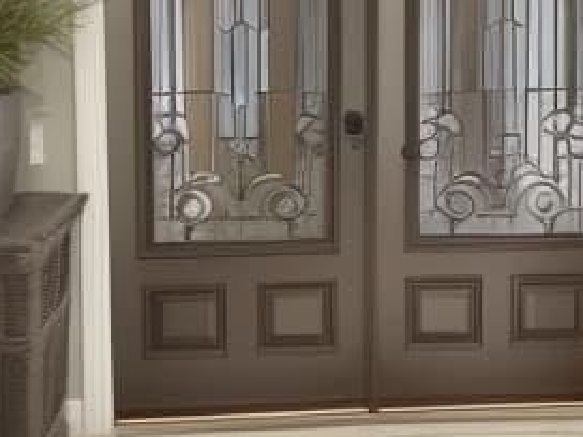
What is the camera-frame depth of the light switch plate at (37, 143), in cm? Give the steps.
Edges: (36, 120), (36, 166)
Actual span across the line of sight ≈ 14.3 cm
Span in the image = 166 − 120 = 46 px
Focal length ≈ 1180 px
Depth = focal length × actual span / span in the image = 1180 × 14.3 / 46 = 366.8 cm
